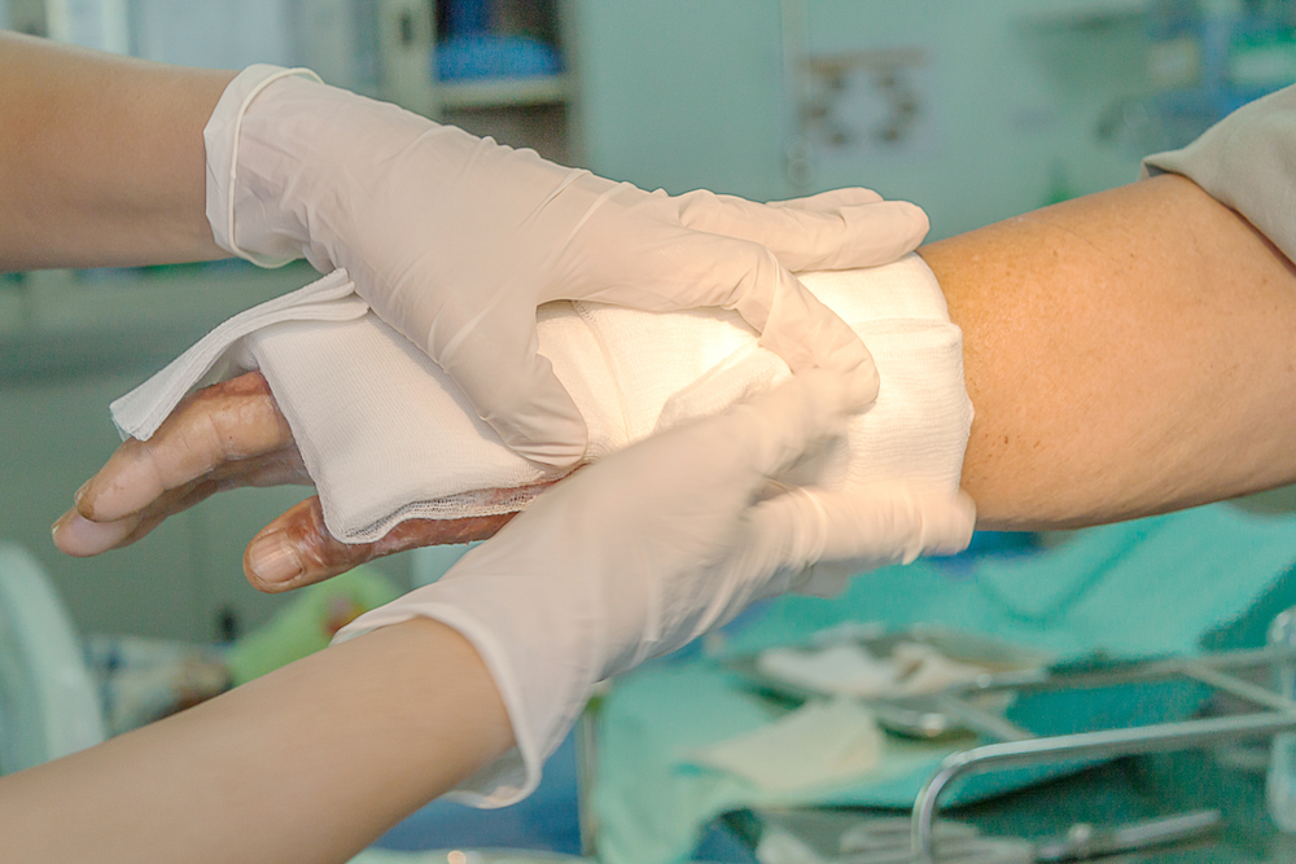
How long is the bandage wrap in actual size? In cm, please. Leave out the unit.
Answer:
24.6
